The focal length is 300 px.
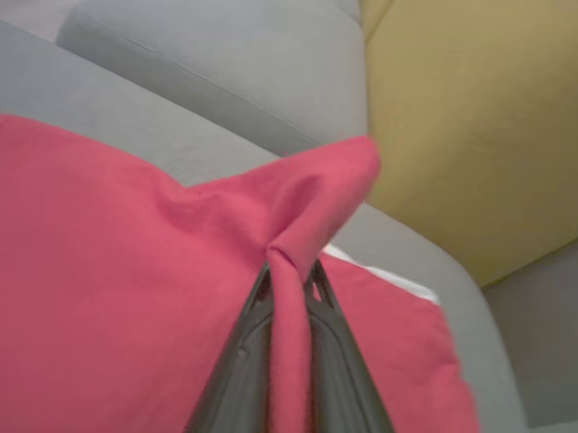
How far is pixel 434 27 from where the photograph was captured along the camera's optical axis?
71.1cm

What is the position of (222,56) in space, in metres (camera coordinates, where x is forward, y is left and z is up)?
(0.516, 0.112, 0.268)

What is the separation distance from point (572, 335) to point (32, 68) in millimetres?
766

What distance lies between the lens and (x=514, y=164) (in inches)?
15.91

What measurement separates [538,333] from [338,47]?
2.850ft

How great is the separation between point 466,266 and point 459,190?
0.537 ft

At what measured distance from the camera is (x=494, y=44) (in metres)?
0.458

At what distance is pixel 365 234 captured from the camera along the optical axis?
1.145 feet

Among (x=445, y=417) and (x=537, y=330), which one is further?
(x=537, y=330)

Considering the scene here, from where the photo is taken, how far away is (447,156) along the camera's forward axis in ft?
1.480

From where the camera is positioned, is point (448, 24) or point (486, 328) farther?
point (448, 24)

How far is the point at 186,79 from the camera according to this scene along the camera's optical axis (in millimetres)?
471

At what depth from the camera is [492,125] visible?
1.319ft

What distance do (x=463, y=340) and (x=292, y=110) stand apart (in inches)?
16.47

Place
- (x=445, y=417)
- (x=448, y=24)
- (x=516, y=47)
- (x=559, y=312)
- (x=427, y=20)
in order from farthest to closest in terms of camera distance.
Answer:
(x=427, y=20) > (x=448, y=24) > (x=559, y=312) > (x=516, y=47) > (x=445, y=417)

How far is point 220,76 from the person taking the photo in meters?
0.489

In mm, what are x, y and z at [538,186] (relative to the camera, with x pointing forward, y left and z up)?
(412, -351, 42)

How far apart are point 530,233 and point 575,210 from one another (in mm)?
65

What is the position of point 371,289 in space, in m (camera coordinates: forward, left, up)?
(0.231, -0.066, -0.058)

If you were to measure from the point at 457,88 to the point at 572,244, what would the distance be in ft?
1.082

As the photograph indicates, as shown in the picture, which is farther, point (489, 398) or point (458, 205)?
point (458, 205)

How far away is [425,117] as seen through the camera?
53.6 cm

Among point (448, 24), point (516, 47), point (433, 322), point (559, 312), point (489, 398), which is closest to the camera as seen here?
point (433, 322)
